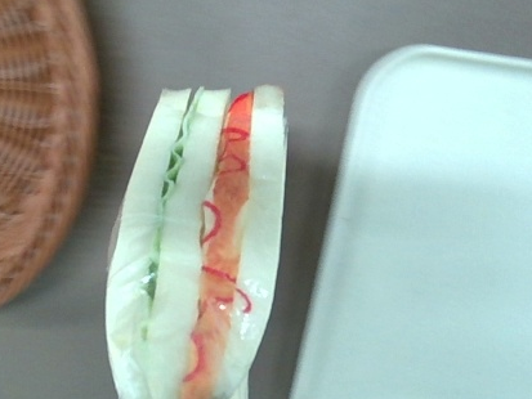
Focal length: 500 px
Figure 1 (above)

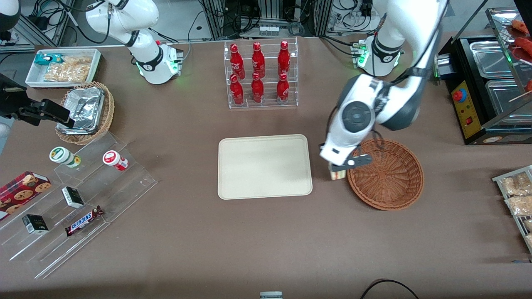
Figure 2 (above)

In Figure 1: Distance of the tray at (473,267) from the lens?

0.31 m.

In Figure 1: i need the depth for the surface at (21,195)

0.29 m.

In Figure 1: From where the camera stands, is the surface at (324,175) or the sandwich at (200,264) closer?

The sandwich at (200,264).

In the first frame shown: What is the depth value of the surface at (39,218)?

0.27 m.

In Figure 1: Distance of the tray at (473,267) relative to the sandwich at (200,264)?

0.24 m.

